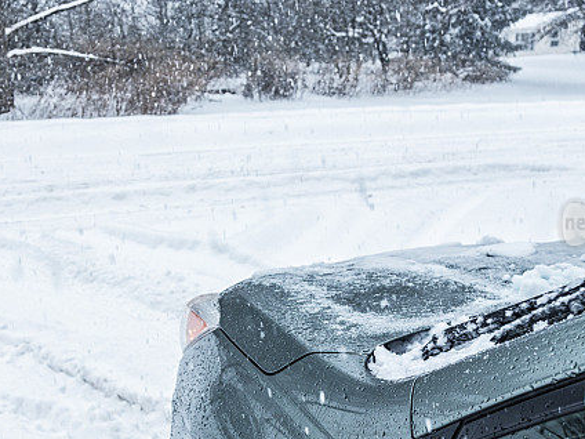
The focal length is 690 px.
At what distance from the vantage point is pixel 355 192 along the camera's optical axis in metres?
7.62

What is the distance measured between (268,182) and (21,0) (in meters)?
24.0

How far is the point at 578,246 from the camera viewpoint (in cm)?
304

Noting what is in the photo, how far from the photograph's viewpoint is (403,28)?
28678 mm

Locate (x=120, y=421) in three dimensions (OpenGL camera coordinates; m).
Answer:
(-0.86, -1.01, -3.46)

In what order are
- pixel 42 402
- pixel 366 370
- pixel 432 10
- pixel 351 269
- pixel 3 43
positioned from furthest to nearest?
1. pixel 432 10
2. pixel 3 43
3. pixel 42 402
4. pixel 351 269
5. pixel 366 370

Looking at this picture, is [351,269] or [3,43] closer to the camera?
[351,269]

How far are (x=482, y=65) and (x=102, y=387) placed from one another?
26.3 meters

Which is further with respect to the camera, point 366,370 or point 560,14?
point 560,14

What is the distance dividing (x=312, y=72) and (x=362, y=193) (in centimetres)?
1562

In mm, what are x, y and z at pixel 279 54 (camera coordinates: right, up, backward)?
(-429, 5581, -23319)

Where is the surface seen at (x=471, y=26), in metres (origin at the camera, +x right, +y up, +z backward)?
(7.37, 7.93, -28.10)

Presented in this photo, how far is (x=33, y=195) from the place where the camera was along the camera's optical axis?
7517 millimetres

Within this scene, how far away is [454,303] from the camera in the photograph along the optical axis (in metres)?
2.19

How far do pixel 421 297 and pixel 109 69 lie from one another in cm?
1640

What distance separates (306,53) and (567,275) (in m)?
28.2

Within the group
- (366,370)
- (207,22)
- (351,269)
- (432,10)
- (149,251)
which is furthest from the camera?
(207,22)

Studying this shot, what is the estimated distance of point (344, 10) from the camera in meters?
28.7

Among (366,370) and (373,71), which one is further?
(373,71)

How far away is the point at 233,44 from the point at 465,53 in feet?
32.3

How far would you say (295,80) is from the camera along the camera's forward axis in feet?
70.7

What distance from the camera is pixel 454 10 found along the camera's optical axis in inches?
1096

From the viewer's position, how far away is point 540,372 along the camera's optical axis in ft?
3.96
